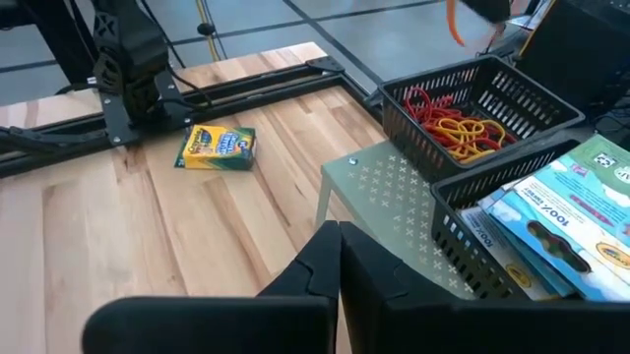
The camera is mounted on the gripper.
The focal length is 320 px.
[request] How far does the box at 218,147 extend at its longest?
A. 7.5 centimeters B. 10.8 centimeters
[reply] B
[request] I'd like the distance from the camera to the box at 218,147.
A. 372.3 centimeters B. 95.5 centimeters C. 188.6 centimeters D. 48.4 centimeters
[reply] D
